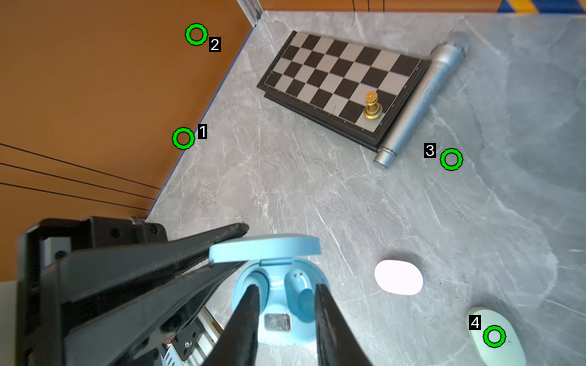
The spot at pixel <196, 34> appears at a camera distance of 0.577 meters.
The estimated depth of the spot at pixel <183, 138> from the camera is 0.649 meters.
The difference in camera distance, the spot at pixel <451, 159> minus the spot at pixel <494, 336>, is 0.087 meters.
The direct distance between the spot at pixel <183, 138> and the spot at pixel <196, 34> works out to 0.280 meters.
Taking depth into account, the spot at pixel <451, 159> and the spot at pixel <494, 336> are 0.213 meters apart.
